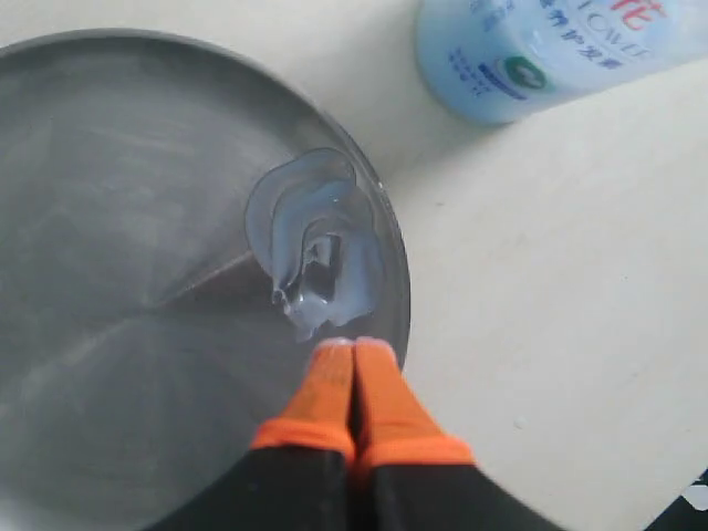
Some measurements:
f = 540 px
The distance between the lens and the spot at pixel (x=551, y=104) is 244 mm.
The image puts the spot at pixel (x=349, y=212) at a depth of 282 mm.
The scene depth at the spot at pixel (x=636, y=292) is 326 mm.
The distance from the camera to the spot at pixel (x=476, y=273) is 303 mm.
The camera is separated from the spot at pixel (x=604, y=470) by 329 mm.
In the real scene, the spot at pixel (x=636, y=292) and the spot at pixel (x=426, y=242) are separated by 135 mm, point to point.
